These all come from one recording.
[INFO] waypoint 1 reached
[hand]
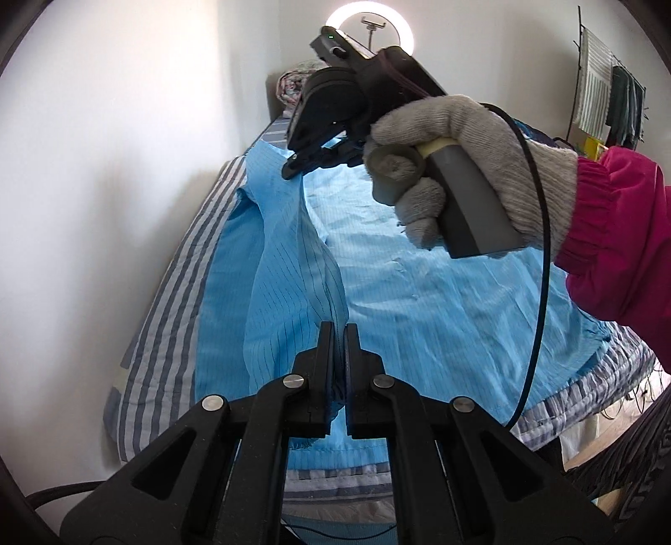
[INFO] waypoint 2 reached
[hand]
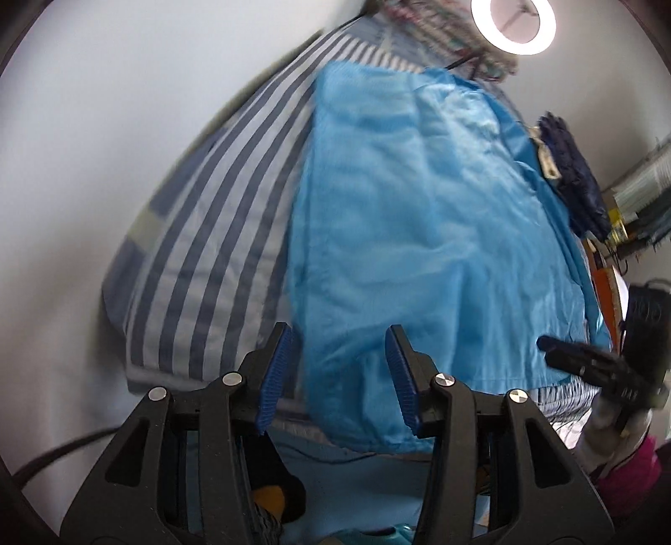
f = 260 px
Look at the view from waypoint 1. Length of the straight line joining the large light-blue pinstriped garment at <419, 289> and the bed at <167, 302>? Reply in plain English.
Straight line: 33.7 cm.
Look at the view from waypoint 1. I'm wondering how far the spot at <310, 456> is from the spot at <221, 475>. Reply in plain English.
About 16.7 cm.
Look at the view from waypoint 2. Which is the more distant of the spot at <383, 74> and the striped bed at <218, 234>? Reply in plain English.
The more distant is the spot at <383, 74>.
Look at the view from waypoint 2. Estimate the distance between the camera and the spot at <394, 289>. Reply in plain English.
Somewhere near 21.3 cm.
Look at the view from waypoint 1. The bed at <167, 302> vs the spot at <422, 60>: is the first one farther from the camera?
no
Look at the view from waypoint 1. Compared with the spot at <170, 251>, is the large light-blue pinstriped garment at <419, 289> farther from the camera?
no
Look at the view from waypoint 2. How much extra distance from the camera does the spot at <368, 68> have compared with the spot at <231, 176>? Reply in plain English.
Something like 16.6 cm.
